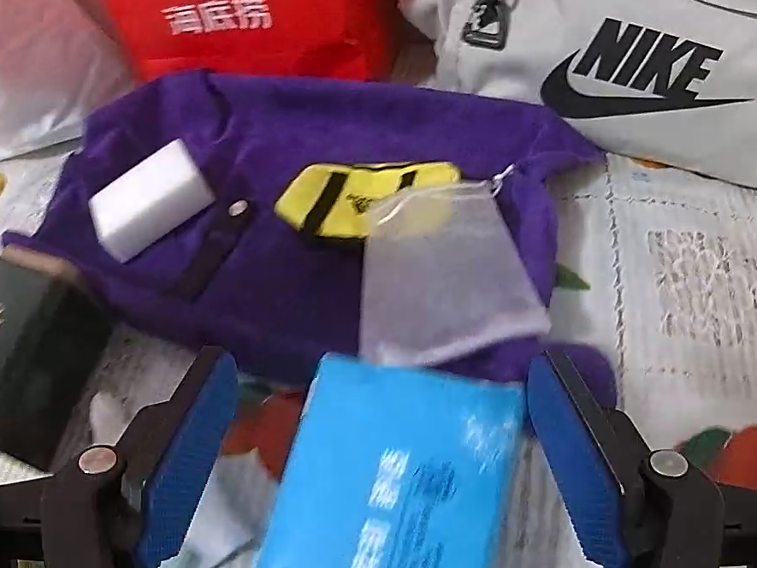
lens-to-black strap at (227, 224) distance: 343mm
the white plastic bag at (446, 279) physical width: 81mm
